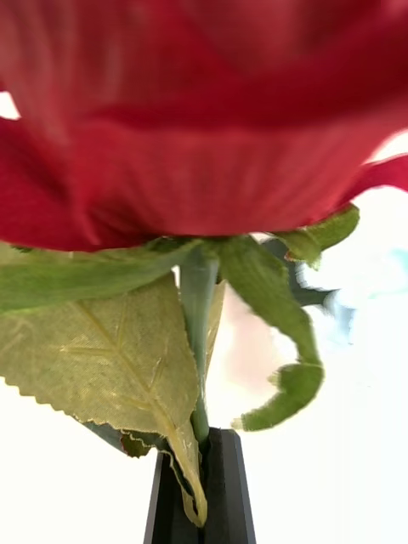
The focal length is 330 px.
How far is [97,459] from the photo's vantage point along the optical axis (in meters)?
0.231

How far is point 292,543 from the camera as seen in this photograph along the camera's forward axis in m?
0.297

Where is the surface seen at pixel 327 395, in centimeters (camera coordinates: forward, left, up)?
(26.0, -9.8, -9.7)

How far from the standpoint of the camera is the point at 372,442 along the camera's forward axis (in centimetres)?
28.6

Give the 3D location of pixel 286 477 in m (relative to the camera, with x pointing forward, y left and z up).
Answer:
(0.274, -0.070, -0.171)

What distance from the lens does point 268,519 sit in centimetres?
28.2

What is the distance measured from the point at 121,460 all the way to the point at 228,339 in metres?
0.116

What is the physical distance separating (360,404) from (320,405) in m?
0.038

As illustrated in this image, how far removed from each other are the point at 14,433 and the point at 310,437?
0.718 ft

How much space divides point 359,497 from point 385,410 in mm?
92

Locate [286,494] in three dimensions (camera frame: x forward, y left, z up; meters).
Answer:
(0.279, -0.071, -0.188)

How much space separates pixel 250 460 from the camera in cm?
26.1

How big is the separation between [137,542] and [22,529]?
85mm

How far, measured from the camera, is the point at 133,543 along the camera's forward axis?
0.257 meters

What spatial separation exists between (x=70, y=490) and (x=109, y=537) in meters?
0.055

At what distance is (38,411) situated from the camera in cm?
21.3

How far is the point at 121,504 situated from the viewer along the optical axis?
0.805 feet

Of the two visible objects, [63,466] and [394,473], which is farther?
[394,473]

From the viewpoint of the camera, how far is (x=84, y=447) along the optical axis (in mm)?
226
